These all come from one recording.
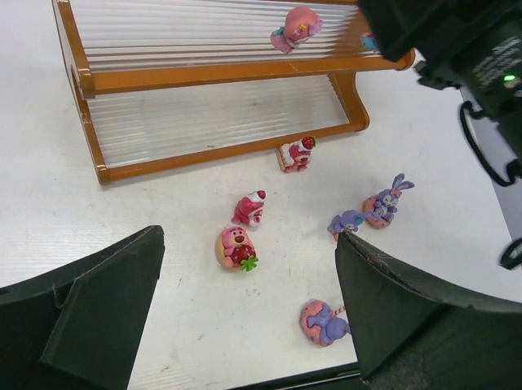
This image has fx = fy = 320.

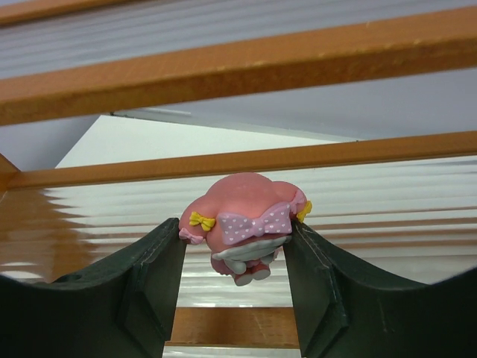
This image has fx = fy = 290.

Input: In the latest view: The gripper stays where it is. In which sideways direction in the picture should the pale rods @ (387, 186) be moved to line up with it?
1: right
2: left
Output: 2
